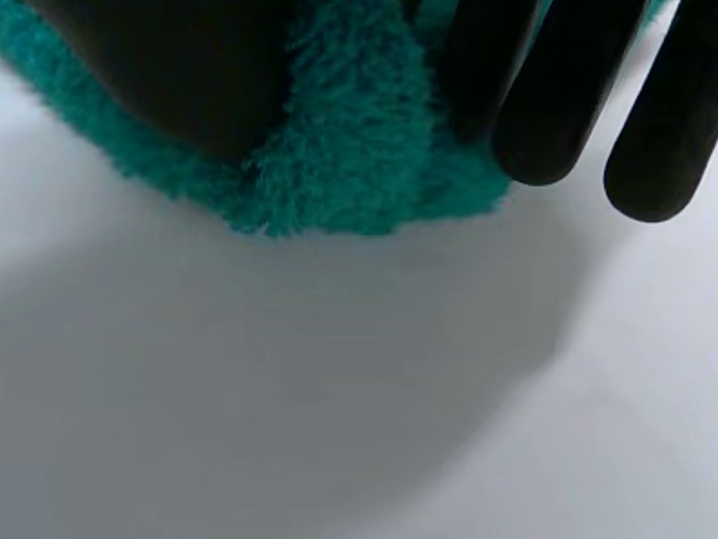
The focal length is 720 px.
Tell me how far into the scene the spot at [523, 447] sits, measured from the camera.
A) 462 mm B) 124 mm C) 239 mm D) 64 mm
B
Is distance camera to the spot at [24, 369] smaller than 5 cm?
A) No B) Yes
A
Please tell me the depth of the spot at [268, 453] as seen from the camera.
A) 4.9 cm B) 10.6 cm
B
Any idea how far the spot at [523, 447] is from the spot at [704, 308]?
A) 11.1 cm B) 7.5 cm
B
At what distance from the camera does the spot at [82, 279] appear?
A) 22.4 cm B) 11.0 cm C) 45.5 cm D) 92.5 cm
B
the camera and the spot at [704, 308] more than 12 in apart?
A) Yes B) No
B
